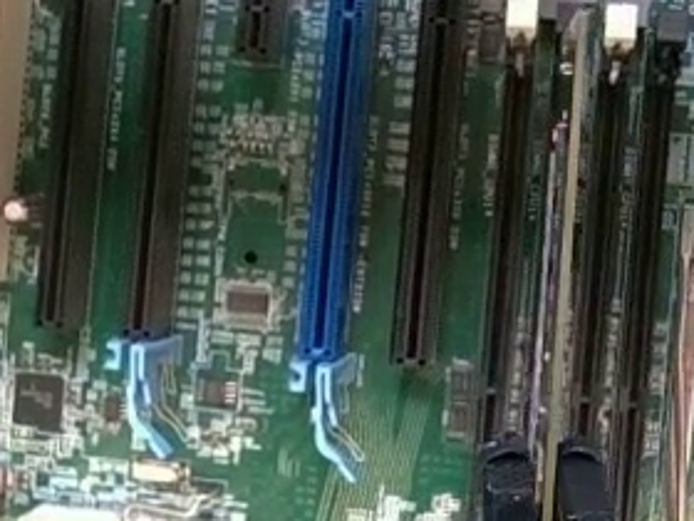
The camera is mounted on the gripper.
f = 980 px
The scene depth at pixel (586, 164) is 0.21 m.
The range from the camera to pixel (283, 375) is 0.23 m.
The camera sees pixel (219, 182) at a depth of 0.23 m.
The distance of pixel (254, 271) from pixel (92, 58) is about 0.06 m.
Pixel (251, 217) lies at roughly 0.23 m from the camera.
The photo places pixel (254, 271) at a depth of 0.23 m.
Pixel (92, 58) has a depth from the camera of 0.22 m.
